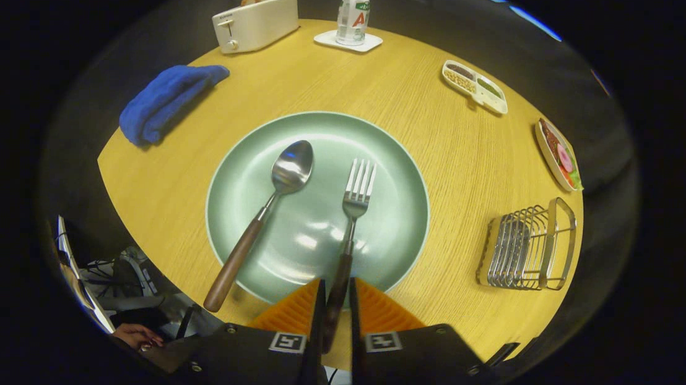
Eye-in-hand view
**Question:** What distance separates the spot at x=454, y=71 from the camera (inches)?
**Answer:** 11.1 in

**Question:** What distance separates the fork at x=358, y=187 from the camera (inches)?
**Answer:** 7.4 in

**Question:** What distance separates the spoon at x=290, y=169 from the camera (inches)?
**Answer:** 7.0 in

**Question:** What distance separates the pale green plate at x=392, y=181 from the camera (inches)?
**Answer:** 7.4 in

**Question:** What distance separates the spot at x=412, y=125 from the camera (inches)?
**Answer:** 9.1 in

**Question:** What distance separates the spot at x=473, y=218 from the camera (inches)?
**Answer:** 7.7 in

